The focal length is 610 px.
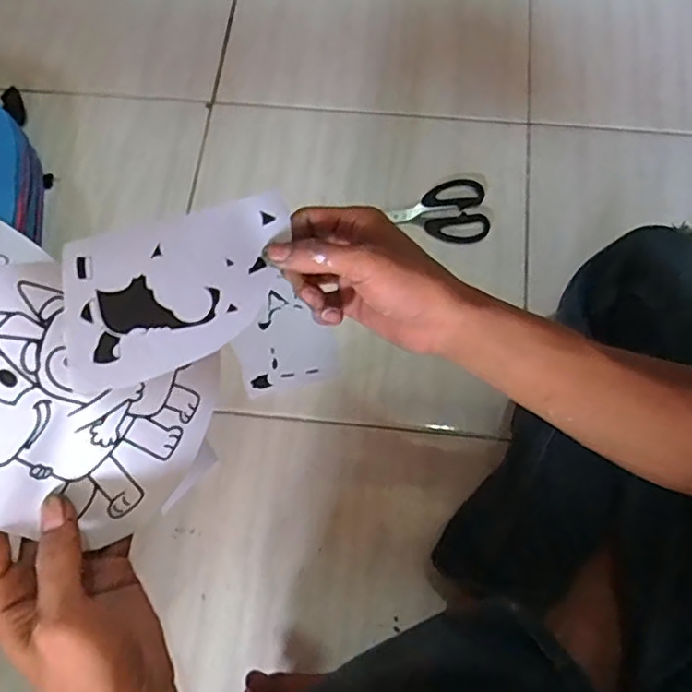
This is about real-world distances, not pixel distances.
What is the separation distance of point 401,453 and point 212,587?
0.230m

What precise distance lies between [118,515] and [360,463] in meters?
0.332

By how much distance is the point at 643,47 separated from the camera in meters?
0.801

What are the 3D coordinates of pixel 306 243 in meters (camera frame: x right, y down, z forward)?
(-0.024, -0.063, 0.378)

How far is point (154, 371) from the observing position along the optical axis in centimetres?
33.7

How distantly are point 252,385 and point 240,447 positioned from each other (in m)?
0.067

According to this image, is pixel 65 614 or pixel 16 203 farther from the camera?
pixel 16 203

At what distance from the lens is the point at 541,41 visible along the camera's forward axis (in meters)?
0.786

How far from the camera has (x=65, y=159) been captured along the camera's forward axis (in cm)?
76.0

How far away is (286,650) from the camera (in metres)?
0.571

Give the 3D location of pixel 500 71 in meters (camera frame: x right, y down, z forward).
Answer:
(0.194, -0.344, 0.771)

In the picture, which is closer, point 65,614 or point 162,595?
point 65,614

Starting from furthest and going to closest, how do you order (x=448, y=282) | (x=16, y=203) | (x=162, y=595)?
(x=16, y=203) → (x=162, y=595) → (x=448, y=282)

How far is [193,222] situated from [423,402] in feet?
1.182

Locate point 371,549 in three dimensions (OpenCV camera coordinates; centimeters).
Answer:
(2.5, 20.2, 60.9)

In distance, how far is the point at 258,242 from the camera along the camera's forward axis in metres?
0.387

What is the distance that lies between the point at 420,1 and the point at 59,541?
2.611ft

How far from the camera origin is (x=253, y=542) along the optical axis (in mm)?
609

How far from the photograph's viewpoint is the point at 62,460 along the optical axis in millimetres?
314

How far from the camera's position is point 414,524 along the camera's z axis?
618 mm

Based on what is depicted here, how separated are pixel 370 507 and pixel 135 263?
383 mm

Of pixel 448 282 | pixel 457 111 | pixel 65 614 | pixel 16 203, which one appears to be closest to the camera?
pixel 65 614

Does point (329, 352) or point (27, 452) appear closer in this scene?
point (27, 452)
